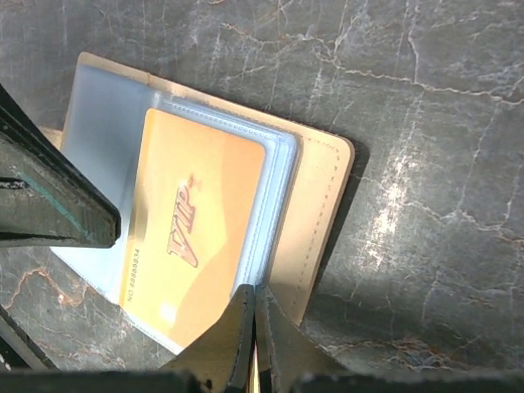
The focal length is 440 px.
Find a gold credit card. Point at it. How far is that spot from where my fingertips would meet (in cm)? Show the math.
Where the fingertips would meet: pixel (256, 293), depth ≈ 14.9 cm
Gold credit card: pixel (201, 161), depth ≈ 15.5 cm
Ahead = object depth - fingertip depth = 15.5 - 14.9 = 0.6 cm
Right of the fingertips ≈ -2.0 cm
Down from the fingertips ≈ -4.6 cm
Straight-line distance = sqrt(ahead^2 + right^2 + down^2) = sqrt(0.6^2 + (-2.0)^2 + (-4.6)^2) = 5.1 cm
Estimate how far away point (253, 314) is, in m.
0.114
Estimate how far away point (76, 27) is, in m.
0.216
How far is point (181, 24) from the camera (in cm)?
17.1
